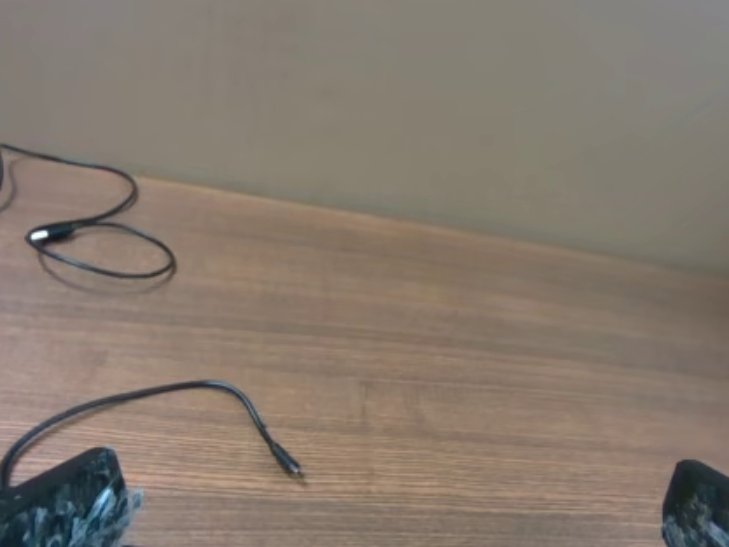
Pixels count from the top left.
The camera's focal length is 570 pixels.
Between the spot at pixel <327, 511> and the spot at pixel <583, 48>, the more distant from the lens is the spot at pixel <583, 48>.
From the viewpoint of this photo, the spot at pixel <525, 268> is 602mm away.
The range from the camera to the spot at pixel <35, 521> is 75mm.
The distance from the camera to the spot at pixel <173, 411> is 332mm.
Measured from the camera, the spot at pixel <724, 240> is 694mm away.
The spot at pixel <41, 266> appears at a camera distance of 427mm.
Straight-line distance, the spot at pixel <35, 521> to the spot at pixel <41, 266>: 402mm.
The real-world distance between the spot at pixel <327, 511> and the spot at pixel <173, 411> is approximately 108mm.
